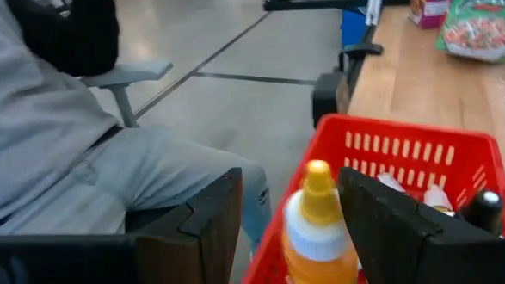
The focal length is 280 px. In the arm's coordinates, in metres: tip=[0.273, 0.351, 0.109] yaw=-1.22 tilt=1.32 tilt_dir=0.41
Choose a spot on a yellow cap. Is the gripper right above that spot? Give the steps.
Yellow cap: pixel (317, 219)
Where the gripper would land: (293, 194)
Offset right in the picture ≈ 0.009 m
Offset up in the picture ≈ -0.014 m
Picture right, in the arm's axes = (cos(yaw), sin(yaw)) = (cos(-1.22), sin(-1.22)) = (0.344, -0.939)
Picture up, in the arm's axes = (-sin(yaw), cos(yaw)) = (0.939, 0.344)
Move = offset right × picture right + offset up × picture up = 0.009 × (0.344, -0.939) + (-0.014) × (0.939, 0.344) = (-0.010, -0.013) m
New position = tip + move = (0.273, 0.351) + (-0.010, -0.013) = (0.263, 0.338) m
Length of the move = √((-0.010)² + (-0.013)²) = 0.016 m
Lined up (within 0.02 m)? 0.016 < 0.02, so yes
